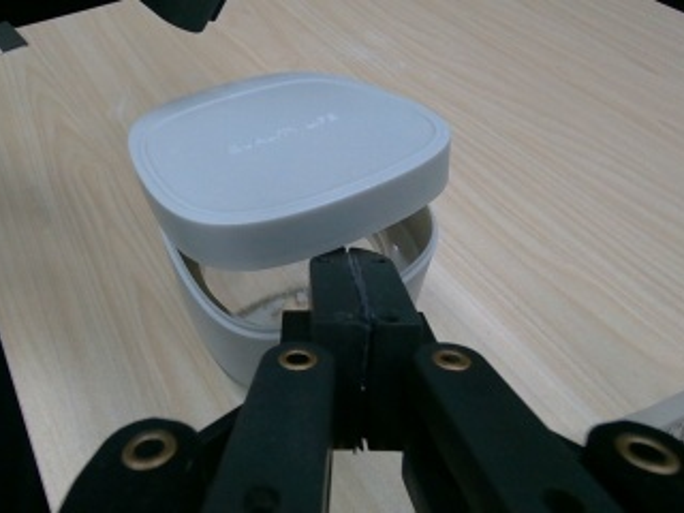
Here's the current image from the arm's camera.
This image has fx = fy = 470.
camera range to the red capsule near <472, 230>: Not in this picture
